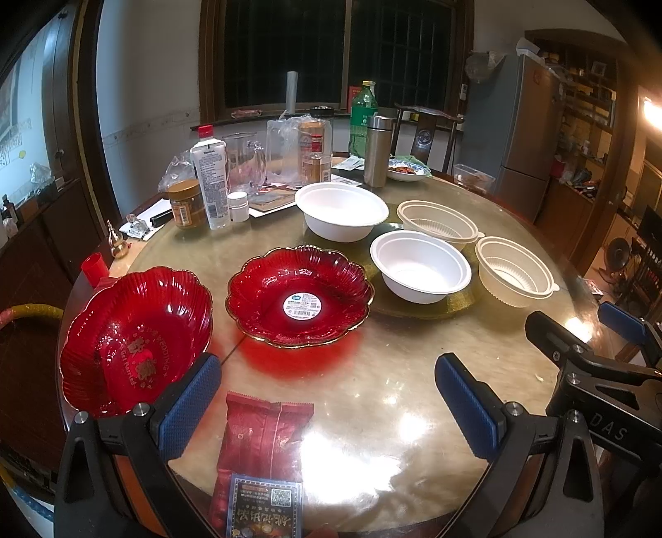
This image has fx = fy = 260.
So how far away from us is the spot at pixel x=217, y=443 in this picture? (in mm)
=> Roughly 188 mm.
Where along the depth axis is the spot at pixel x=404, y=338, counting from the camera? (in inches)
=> Depth: 11.7 in.
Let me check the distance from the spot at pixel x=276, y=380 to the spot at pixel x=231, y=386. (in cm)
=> It comes to 5.0 cm.
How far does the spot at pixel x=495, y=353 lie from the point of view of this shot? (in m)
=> The spot at pixel x=495, y=353 sits about 0.275 m away.
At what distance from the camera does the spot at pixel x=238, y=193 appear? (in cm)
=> Roughly 43.0 cm.
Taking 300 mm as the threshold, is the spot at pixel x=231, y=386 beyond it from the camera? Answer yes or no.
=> No.
